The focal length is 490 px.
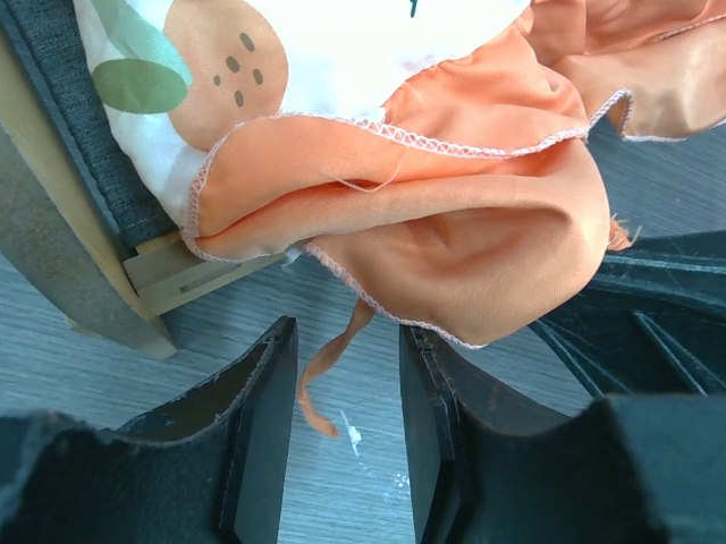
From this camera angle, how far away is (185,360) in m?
0.227

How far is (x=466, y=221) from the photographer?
4.36 inches

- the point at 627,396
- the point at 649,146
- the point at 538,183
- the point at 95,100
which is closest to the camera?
the point at 627,396

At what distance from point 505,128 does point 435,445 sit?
0.273 feet

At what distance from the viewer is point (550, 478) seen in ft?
0.156

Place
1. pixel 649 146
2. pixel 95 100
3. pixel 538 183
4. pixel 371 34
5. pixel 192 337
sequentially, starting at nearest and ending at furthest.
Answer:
pixel 538 183 < pixel 371 34 < pixel 95 100 < pixel 192 337 < pixel 649 146

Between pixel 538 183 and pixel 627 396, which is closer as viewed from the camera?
pixel 627 396

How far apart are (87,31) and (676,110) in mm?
225

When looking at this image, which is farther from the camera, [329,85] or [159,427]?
[329,85]

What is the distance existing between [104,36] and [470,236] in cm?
9.7

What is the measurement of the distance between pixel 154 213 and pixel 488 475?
0.128 meters

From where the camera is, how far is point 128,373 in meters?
0.219

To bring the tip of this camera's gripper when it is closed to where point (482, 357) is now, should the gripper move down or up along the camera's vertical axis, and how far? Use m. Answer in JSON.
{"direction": "down", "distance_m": 0.030}

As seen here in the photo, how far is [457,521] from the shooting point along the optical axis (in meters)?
0.076

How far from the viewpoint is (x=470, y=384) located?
0.094 metres

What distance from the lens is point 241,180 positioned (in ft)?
0.357

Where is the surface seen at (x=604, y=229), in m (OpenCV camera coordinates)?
(0.054, -0.010, 0.110)

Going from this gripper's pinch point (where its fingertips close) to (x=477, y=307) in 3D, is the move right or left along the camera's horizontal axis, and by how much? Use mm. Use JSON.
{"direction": "right", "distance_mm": 29}

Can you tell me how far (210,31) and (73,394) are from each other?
6.72 inches

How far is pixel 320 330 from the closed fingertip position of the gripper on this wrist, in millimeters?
102

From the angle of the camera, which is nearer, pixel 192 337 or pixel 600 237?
pixel 600 237

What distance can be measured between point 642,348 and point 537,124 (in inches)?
2.57

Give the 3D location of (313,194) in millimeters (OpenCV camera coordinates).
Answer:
(-11, -17, 109)

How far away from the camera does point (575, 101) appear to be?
0.167m

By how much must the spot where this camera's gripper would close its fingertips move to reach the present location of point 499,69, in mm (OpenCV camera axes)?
(47, -84, 9)

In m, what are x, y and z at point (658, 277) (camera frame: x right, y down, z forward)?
(0.070, 0.001, 0.115)

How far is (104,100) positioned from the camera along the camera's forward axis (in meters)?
0.119
